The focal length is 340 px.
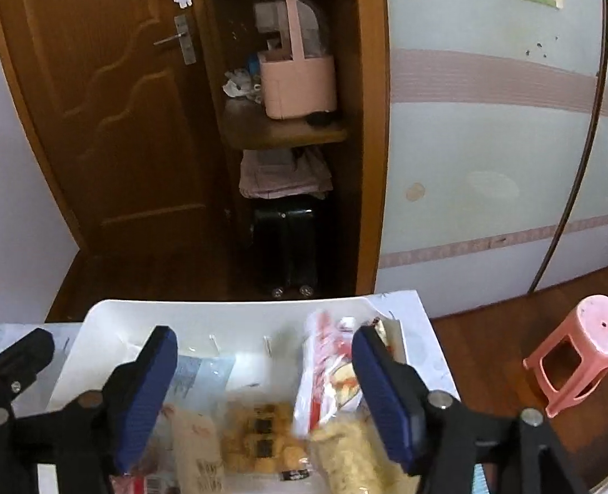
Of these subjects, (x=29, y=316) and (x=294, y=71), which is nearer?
(x=294, y=71)

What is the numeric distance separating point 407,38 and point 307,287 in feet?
2.998

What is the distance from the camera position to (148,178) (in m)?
1.318

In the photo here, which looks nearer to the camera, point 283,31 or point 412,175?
point 283,31

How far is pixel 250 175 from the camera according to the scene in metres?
1.048

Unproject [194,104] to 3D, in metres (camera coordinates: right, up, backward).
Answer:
(-0.404, 0.543, -1.154)

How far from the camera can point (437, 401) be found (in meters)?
0.079

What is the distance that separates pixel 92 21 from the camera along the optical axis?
2.806ft

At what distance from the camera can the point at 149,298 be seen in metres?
1.301

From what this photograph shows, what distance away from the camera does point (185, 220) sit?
1468 millimetres

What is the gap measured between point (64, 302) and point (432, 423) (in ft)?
5.316

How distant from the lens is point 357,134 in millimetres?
685

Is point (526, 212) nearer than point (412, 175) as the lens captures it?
No

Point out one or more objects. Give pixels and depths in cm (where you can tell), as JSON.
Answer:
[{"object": "pink stool", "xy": [580, 349]}, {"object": "red-and-white bag", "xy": [324, 371], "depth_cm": 24.2}]

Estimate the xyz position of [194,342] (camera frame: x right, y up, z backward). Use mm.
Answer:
(-119, -106, -349)

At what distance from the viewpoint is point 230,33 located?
3.245 ft

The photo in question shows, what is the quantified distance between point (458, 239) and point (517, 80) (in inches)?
18.74

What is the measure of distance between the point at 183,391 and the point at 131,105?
1199mm
